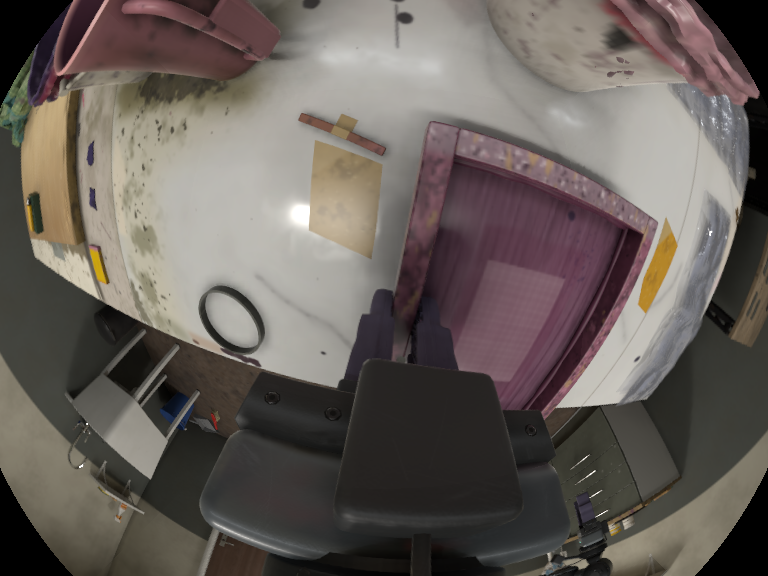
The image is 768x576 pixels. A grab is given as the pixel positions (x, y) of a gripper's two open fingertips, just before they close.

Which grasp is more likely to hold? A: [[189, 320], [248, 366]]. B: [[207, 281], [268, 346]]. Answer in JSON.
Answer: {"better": "B", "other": "misses"}

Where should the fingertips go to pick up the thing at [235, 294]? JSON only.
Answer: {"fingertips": [[201, 287], [263, 351]]}

